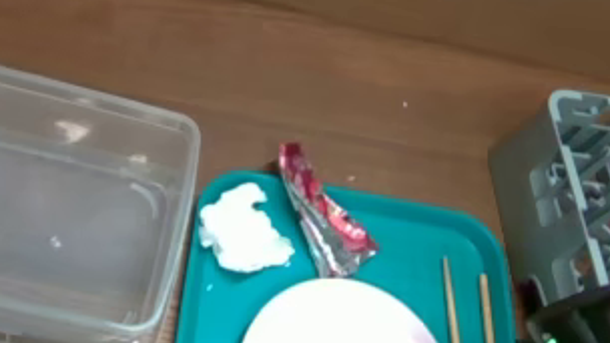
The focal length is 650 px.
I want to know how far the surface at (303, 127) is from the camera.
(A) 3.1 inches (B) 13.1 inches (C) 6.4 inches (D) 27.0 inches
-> (D) 27.0 inches
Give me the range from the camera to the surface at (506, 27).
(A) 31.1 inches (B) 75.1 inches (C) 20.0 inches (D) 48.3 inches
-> (A) 31.1 inches
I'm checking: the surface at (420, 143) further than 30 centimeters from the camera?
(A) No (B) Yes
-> (B) Yes
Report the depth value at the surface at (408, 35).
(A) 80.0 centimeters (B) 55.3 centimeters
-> (A) 80.0 centimeters
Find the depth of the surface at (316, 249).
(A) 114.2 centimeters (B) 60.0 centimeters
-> (B) 60.0 centimeters
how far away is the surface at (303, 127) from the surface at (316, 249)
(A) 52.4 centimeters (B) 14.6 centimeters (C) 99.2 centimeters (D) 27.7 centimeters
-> (B) 14.6 centimeters
